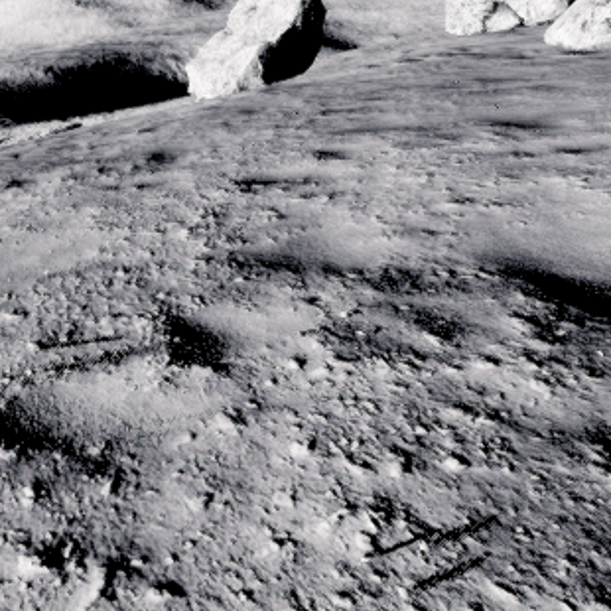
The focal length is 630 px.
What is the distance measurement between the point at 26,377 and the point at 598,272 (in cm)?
310

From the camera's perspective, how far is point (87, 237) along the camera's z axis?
5.30 metres

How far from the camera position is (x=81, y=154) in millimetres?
9913

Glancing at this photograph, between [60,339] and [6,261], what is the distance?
6.23 ft

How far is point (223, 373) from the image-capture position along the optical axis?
119 inches

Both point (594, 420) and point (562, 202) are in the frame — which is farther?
point (562, 202)

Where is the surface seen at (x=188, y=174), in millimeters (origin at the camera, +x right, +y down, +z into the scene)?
(-1341, -1478, 6976)

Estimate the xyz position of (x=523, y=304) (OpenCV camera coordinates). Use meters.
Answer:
(1.07, -0.01, 3.46)

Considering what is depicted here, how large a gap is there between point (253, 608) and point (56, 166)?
26.5 feet

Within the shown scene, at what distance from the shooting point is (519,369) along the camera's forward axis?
2909mm

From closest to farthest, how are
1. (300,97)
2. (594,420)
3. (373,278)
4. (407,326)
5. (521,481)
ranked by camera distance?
(521,481), (594,420), (407,326), (373,278), (300,97)

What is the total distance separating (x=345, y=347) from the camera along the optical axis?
10.4 ft

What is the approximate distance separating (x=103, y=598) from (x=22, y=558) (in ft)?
1.21

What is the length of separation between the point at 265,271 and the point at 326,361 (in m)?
1.30

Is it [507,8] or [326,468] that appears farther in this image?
[507,8]

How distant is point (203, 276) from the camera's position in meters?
4.22

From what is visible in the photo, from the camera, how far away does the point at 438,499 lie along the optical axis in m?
2.20

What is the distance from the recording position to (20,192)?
7304 millimetres

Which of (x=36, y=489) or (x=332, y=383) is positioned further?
(x=332, y=383)

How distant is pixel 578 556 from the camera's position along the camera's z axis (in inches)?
77.9

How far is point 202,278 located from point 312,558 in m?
2.51

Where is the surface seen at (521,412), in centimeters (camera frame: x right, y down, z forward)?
(80, 41, 262)

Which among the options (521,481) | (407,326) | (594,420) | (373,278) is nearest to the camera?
(521,481)
